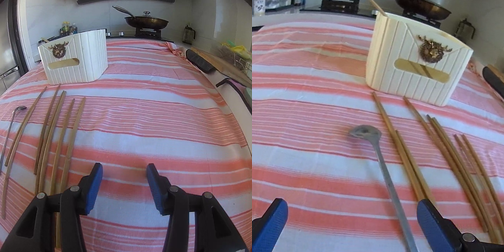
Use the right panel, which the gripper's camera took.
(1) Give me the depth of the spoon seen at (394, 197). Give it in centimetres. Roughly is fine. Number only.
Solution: 15
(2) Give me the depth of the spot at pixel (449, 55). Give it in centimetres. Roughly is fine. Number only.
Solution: 25
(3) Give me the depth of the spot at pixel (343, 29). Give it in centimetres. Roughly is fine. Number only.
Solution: 56
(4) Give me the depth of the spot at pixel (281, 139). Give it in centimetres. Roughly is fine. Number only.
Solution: 17
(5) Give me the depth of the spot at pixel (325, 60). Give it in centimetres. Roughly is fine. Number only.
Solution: 34
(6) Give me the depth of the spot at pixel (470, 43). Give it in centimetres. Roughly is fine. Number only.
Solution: 100
